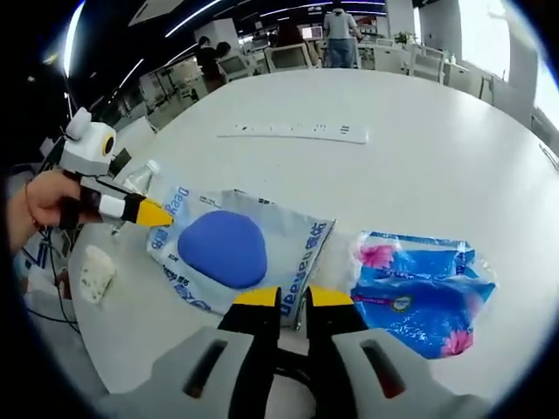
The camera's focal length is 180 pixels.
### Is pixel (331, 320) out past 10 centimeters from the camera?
No

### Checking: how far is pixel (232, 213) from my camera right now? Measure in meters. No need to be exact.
Close to 0.20 meters.

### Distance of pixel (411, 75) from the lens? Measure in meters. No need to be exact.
1.59 meters, roughly.

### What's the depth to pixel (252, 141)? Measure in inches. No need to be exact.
The depth is 12 inches.

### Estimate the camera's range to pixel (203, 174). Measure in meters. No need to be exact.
Pixel (203, 174) sits about 0.28 meters away.

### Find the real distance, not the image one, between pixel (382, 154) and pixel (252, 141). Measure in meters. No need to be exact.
About 0.21 meters.

